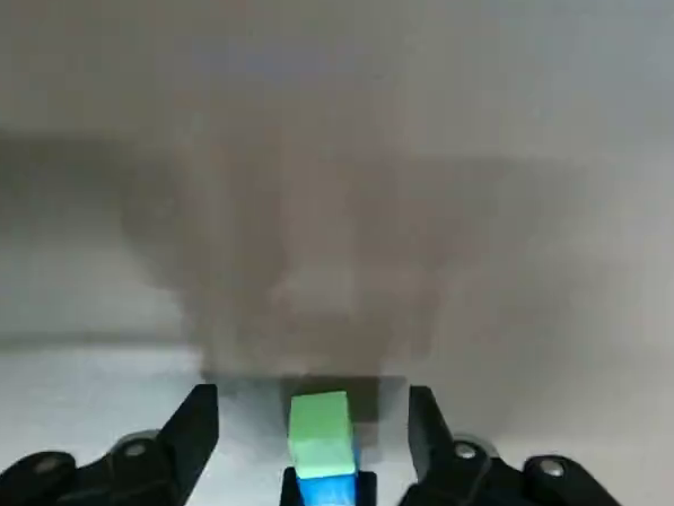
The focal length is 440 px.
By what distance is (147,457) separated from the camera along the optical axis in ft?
0.33

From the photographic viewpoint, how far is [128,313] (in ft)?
0.45

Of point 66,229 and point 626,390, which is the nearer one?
point 66,229

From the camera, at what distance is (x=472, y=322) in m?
0.14

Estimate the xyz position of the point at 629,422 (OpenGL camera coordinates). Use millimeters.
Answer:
(115, -67, -169)

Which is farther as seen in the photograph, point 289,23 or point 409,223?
point 409,223

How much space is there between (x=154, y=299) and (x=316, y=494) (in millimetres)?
77

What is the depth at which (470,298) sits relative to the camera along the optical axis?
5.48 inches

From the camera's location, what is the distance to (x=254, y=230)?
125mm

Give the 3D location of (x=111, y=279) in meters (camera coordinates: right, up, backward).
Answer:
(-0.068, -0.008, -0.131)

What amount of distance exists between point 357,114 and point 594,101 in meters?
0.06

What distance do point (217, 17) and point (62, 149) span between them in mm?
53

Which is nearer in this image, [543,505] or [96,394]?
[543,505]

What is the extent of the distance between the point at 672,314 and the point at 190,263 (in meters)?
0.16

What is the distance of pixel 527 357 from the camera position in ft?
0.50

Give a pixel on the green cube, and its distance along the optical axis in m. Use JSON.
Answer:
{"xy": [320, 426], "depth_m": 0.129}

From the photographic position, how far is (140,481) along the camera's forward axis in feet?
0.28

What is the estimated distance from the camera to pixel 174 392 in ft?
0.50
